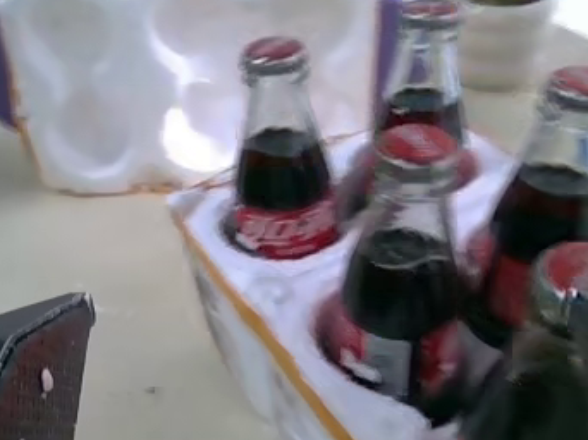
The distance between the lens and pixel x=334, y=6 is 0.474 metres.
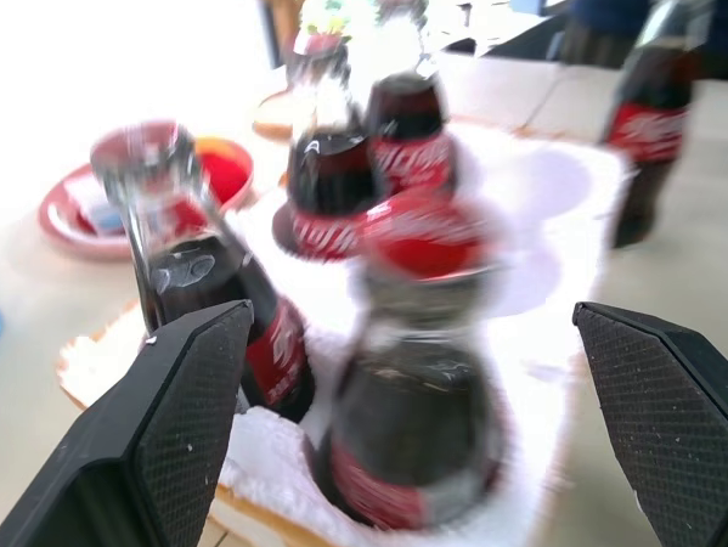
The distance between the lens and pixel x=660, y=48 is 0.286 metres.
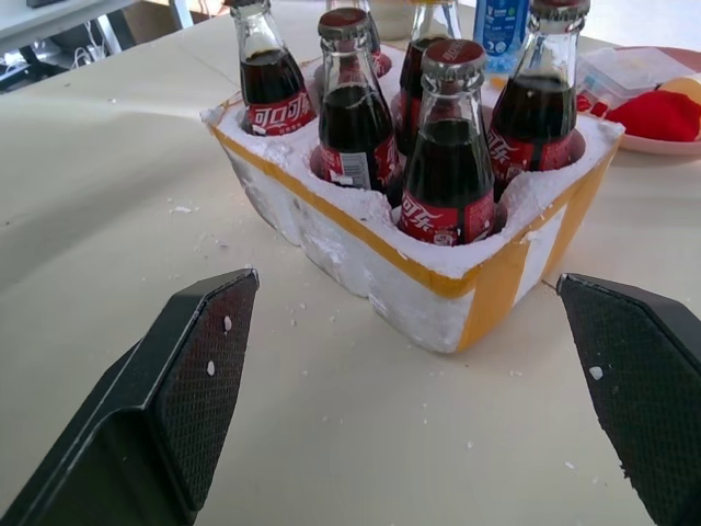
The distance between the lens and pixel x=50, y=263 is 0.402 metres.
